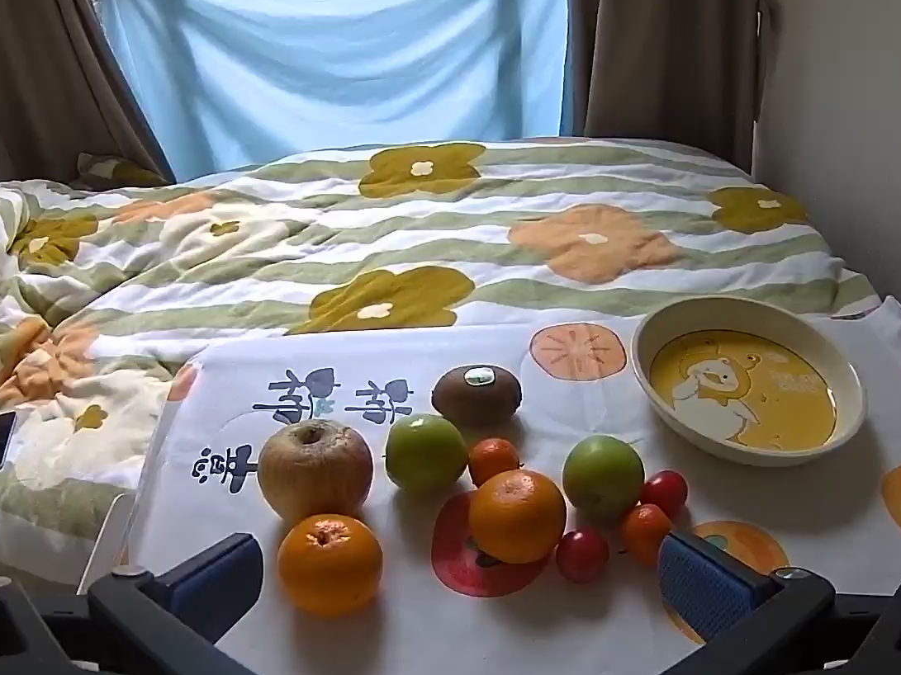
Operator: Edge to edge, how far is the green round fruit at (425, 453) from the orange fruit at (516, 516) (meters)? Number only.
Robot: 0.034
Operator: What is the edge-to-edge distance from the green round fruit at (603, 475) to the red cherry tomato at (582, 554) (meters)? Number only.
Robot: 0.017
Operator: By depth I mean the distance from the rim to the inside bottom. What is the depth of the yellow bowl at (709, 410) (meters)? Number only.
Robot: 0.030
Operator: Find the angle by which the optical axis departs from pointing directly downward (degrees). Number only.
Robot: 54
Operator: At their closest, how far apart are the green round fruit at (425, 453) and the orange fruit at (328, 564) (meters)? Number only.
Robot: 0.051
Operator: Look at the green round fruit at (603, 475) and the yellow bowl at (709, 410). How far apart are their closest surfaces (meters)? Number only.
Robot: 0.044
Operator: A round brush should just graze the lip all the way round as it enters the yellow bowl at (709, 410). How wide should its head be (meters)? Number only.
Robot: 0.185
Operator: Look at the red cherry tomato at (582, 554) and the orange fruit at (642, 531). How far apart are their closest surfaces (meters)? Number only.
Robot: 0.010
